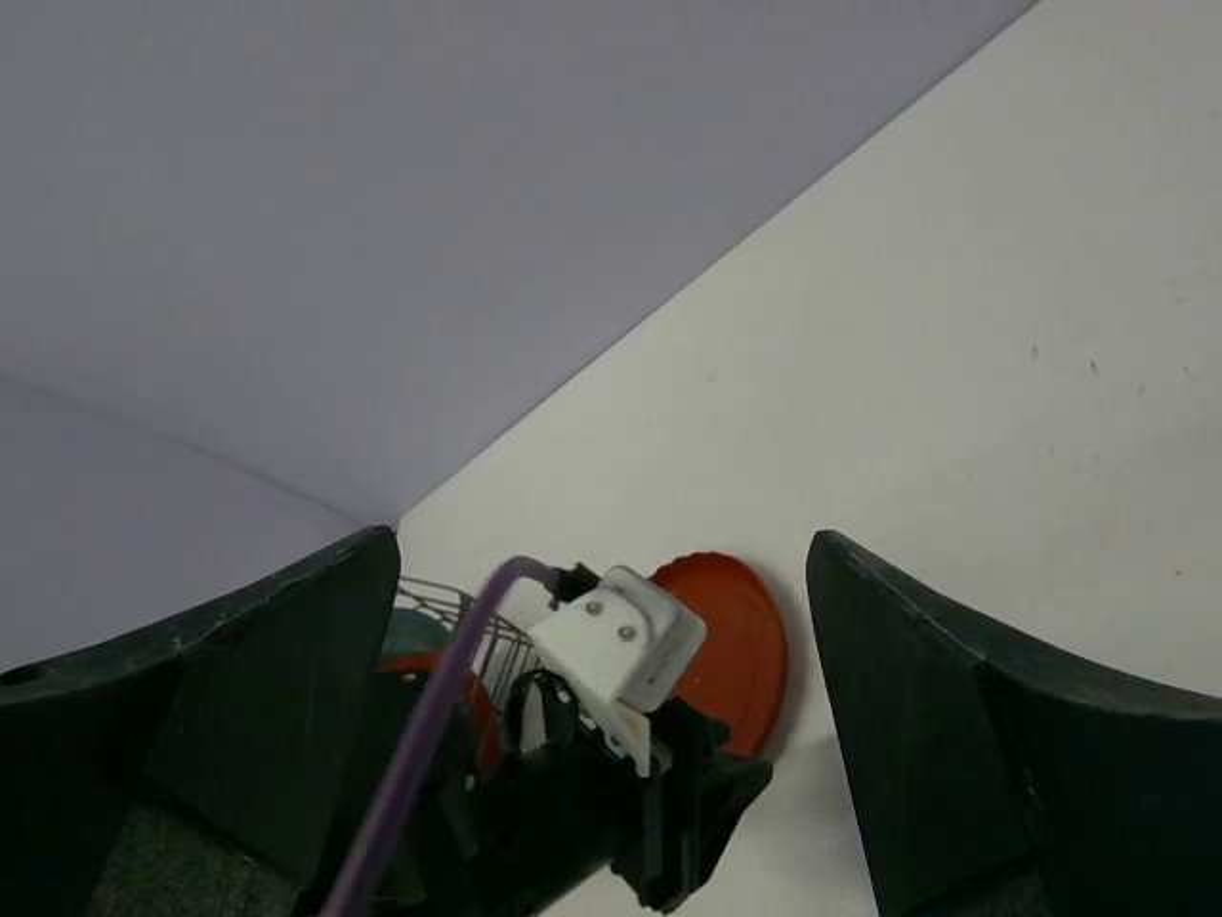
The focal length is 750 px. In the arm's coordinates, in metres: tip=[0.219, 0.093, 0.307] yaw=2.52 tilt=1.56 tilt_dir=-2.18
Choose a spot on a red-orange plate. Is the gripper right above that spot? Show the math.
Red-orange plate: pixel (732, 682)
Where the gripper would land: (1161, 807)
Gap right in the image ≈ -0.213 m
Gap up in the image ≈ 0.113 m
Image right, in the arm's axes = (cos(yaw), sin(yaw)) = (cos(2.52), sin(2.52)) = (-0.813, 0.582)
Image up, in the arm's axes = (-sin(yaw), cos(yaw)) = (-0.582, -0.813)
Move = gap right × image right + gap up × image up = -0.213 × (-0.813, 0.582) + 0.113 × (-0.582, -0.813) = (0.107, -0.216) m
New position = tip + move = (0.219, 0.093) + (0.107, -0.216) = (0.326, -0.123) m
Distance to move = √(0.107² + (-0.216)²) = 0.241 m
Lined up (within 0.02 m)? 0.241 ≥ 0.02, so no
